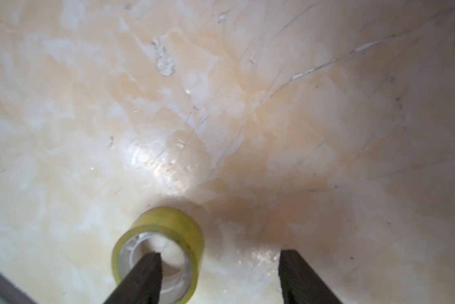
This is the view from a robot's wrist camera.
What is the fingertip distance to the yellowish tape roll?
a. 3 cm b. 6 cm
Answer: a
